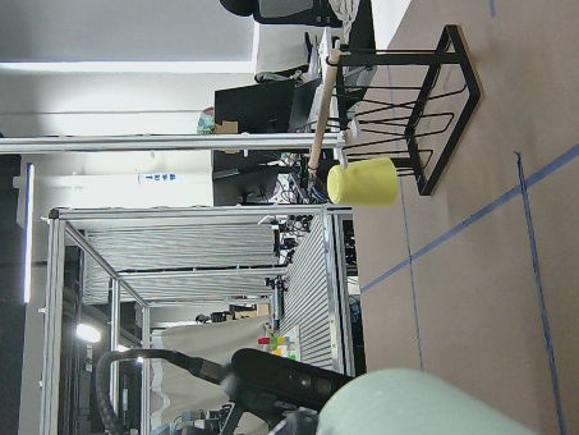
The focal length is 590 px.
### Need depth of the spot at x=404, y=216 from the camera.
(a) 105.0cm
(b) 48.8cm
(a)

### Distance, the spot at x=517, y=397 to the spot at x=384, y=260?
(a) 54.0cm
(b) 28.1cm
(a)

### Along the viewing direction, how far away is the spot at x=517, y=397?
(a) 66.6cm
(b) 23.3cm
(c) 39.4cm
(a)

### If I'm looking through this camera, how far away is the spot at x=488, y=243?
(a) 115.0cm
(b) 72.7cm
(b)

